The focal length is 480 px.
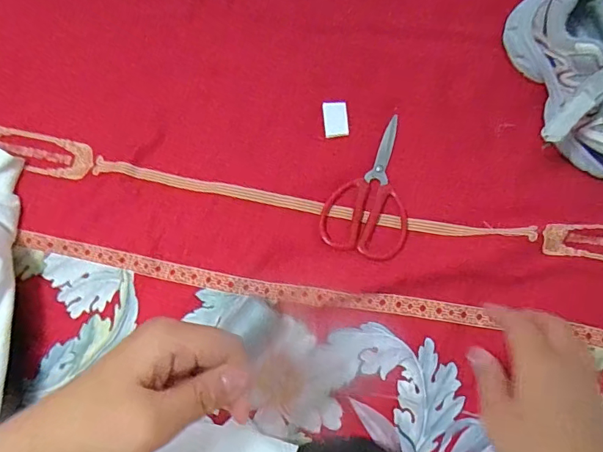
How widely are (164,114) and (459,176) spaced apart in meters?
0.312

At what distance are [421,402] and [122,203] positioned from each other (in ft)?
1.102

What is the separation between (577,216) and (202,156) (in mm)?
368

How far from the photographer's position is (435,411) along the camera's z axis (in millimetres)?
416

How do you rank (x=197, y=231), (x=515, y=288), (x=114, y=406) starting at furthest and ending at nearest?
(x=197, y=231), (x=515, y=288), (x=114, y=406)

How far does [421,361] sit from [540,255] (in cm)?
14.3

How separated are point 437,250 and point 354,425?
0.565ft

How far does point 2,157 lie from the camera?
1.600ft

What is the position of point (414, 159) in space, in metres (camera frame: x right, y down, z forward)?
(0.112, -0.066, 0.477)

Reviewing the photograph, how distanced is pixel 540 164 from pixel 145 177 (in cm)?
38.4

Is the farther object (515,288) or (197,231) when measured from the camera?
(197,231)

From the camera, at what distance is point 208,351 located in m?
0.266

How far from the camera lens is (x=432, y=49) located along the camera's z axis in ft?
1.607

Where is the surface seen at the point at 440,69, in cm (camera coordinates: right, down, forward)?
(13.9, -15.7, 48.3)

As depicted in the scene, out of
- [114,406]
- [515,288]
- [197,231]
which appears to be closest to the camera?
[114,406]

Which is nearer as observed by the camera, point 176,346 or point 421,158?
point 176,346

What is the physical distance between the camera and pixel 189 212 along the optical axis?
47.4 centimetres

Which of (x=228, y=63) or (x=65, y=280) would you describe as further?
(x=228, y=63)

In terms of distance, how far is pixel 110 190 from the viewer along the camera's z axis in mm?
480

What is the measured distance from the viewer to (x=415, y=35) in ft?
1.623

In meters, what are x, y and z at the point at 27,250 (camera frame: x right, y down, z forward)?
(-0.267, 0.024, 0.474)

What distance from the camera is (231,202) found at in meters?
0.470

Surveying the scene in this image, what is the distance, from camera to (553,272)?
0.430 metres
